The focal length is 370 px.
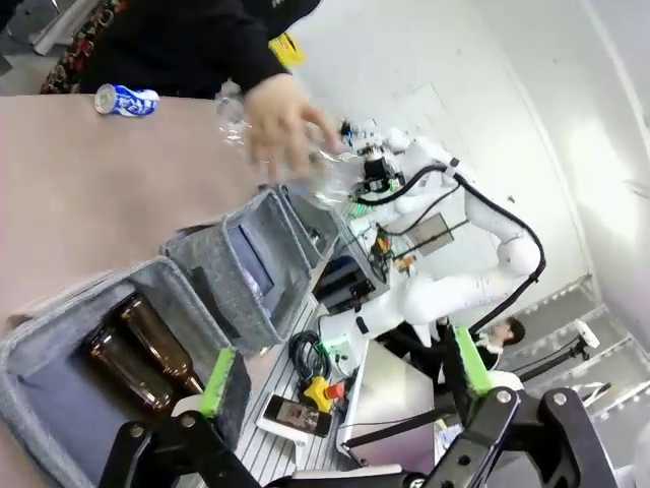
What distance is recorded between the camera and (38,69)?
1.31 meters

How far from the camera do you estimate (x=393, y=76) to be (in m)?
3.17

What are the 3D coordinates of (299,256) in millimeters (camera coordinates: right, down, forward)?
(-61, 13, 799)

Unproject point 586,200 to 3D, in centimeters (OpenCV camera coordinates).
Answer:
(229.3, -44.0, 267.2)

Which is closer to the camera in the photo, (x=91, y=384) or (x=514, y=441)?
(x=514, y=441)

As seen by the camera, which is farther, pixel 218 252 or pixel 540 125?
pixel 540 125

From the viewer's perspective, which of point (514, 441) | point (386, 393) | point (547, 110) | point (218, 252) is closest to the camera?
point (514, 441)

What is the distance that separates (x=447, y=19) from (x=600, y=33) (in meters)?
1.76

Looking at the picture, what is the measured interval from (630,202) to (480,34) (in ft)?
6.49

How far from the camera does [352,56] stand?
318.4 centimetres

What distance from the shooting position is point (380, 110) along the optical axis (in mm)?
3326

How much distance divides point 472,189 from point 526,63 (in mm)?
2422

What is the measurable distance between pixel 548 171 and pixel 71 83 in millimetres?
3657

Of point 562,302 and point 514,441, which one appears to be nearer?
point 514,441

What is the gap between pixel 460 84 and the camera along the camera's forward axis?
3026 millimetres

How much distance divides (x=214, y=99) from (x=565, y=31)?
2199 mm

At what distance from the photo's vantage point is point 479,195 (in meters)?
0.93

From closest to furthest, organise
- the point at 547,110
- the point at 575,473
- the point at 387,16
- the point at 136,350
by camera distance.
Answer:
the point at 575,473 < the point at 136,350 < the point at 547,110 < the point at 387,16

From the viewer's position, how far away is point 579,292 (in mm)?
3271

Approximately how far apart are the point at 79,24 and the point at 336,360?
235.9 centimetres

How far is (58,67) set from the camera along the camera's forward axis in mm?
957

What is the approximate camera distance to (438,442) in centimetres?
126.1

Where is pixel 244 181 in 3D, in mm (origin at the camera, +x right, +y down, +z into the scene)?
(-210, -175, 904)
